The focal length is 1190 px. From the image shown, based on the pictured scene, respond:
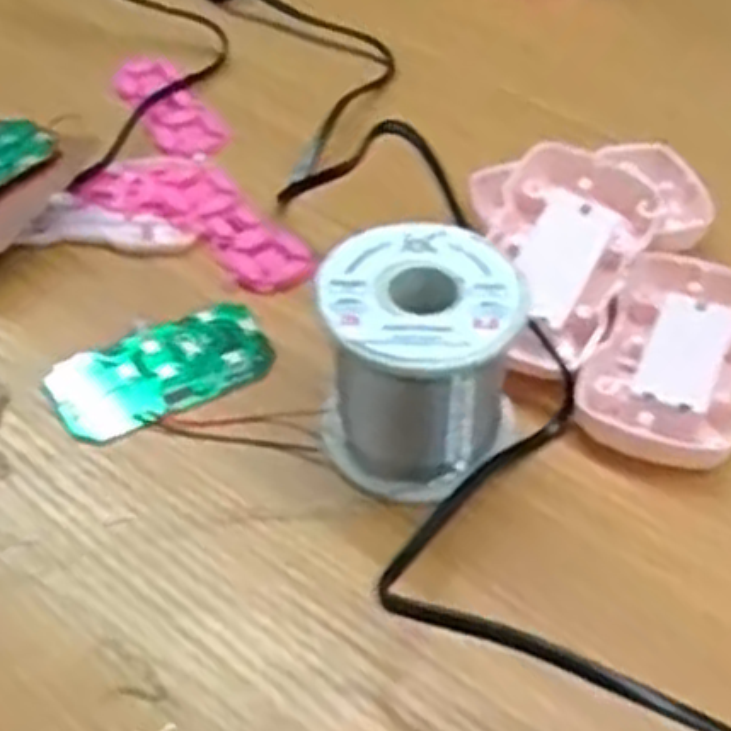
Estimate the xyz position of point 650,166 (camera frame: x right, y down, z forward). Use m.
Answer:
(0.115, -0.080, 0.474)

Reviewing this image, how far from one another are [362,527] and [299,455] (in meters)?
0.035

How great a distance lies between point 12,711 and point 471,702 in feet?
0.410

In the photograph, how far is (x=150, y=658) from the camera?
0.341 m

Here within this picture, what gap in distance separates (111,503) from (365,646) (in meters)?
0.096

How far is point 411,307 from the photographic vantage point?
0.349 metres

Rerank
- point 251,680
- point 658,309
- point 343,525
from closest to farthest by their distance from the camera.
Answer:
point 251,680 < point 343,525 < point 658,309

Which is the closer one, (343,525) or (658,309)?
(343,525)

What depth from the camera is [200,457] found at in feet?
1.287

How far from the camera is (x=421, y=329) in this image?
340 millimetres

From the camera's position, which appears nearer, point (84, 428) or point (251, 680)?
point (251, 680)

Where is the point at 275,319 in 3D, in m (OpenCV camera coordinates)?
(-0.033, -0.017, 0.433)

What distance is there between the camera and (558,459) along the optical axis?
0.382 metres

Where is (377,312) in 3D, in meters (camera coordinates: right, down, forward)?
(0.004, -0.015, 0.346)

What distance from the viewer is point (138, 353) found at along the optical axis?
1.370 ft

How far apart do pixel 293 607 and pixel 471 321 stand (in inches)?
3.89

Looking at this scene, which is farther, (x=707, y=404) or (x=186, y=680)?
(x=707, y=404)

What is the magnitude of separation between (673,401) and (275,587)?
14.2 centimetres

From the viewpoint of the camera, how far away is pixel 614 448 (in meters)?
0.382

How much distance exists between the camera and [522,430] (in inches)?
15.33

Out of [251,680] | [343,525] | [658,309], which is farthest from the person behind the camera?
[658,309]

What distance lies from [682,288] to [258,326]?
0.153 m

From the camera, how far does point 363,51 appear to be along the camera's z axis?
561mm
